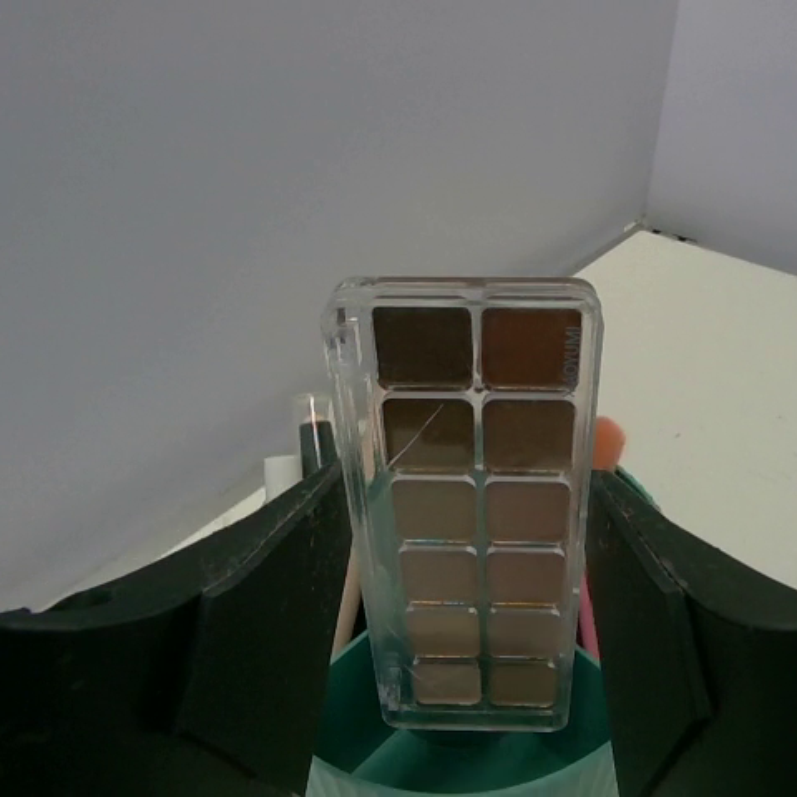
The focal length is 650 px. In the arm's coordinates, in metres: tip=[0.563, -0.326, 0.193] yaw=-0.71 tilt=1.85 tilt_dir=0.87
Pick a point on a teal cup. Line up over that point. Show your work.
Teal cup: pixel (364, 759)
Where the gripper would land: (469, 482)
Gap right in the picture ≈ -0.038 m
Gap up in the picture ≈ 0.003 m
Picture right, in the arm's axes = (cos(yaw), sin(yaw)) = (cos(-0.71), sin(-0.71)) = (0.758, -0.652)
Picture up, in the arm's axes = (-sin(yaw), cos(yaw)) = (0.652, 0.758)
Move = gap right × picture right + gap up × picture up = -0.038 × (0.758, -0.652) + 0.003 × (0.652, 0.758) = (-0.027, 0.027) m
Goal = tip + move = (0.563, -0.326) + (-0.027, 0.027) = (0.536, -0.299) m
Length of the move = √((-0.027)² + 0.027²) = 0.038 m
Lined up before the move (within 0.02 m)? 0.038 ≥ 0.02, so no
